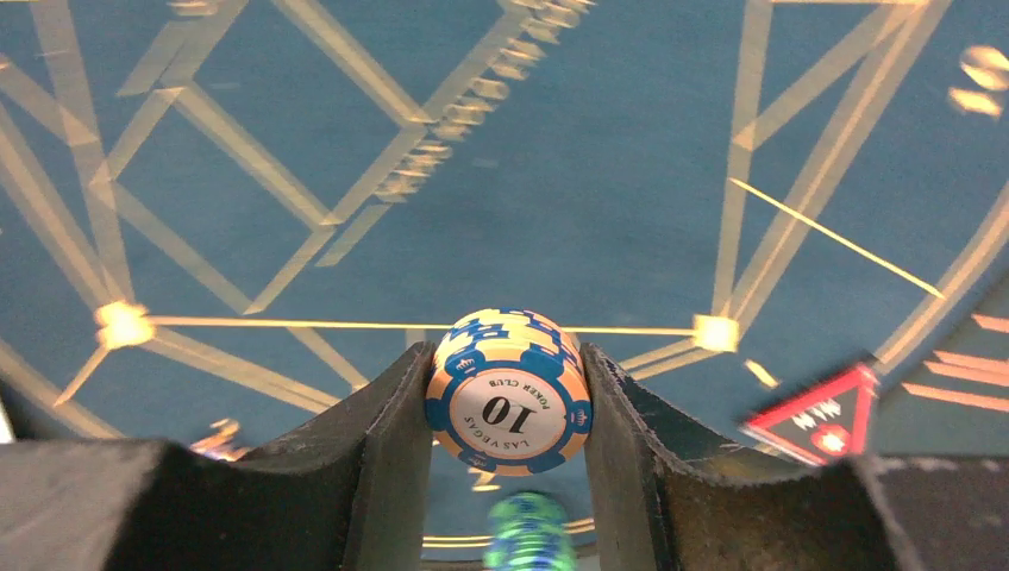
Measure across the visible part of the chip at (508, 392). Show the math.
Real size ≈ 4.2 cm
Edge pixels: (508, 309), (508, 475)
Size in pixels = 475 − 309 = 166 px
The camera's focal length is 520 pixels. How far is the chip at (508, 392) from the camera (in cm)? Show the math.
Distance = focal length × real size / size in pixels = 520 × 4.2 / 166 = 13.2 cm
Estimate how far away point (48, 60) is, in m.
0.221
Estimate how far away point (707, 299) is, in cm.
24.0
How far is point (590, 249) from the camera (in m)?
0.235
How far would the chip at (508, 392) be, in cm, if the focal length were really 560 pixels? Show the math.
Distance = focal length × real size / size in pixels = 560 × 4.2 / 166 = 14.2 cm
